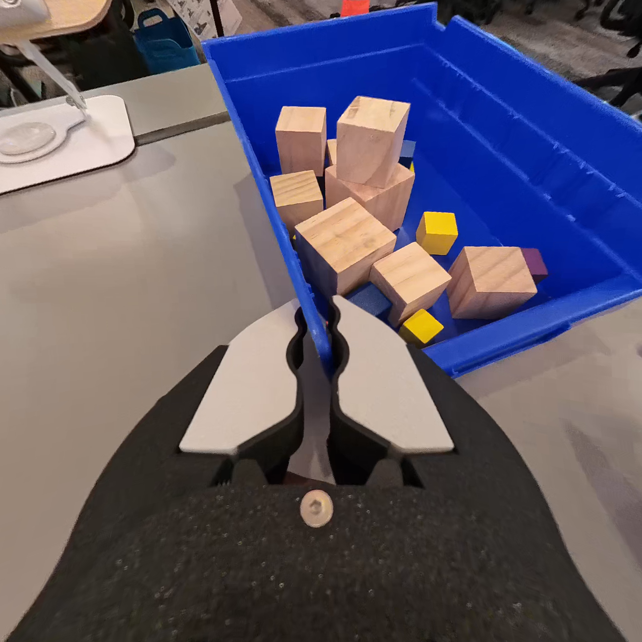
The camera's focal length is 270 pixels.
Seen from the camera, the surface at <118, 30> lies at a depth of 1026 mm.
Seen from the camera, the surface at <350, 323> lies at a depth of 106 mm.
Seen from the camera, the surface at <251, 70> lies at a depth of 232 mm.
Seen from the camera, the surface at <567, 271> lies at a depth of 197 mm.
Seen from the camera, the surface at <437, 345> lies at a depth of 144 mm.
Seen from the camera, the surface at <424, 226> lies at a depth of 220 mm.
